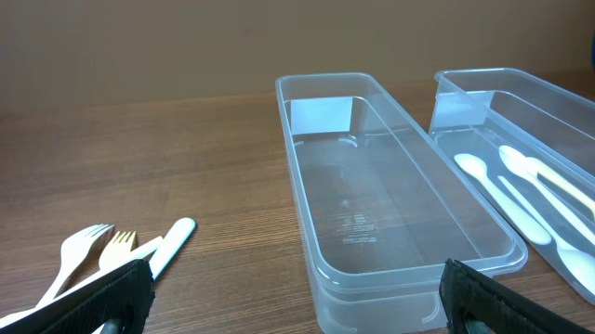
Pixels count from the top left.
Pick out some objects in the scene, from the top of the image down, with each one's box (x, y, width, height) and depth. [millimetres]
- clear plastic bin: [429, 69, 166, 235], 412 mm
- clear plastic bin: [276, 73, 251, 260], 340 mm
- white plastic spoon: [499, 146, 96, 99], 308 mm
- white plastic spoon: [455, 153, 96, 92], 372 mm
- white plastic knife: [149, 218, 47, 62], 309 mm
- white plastic fork: [36, 225, 77, 83], 284 mm
- white plastic knife: [0, 237, 163, 91], 292 mm

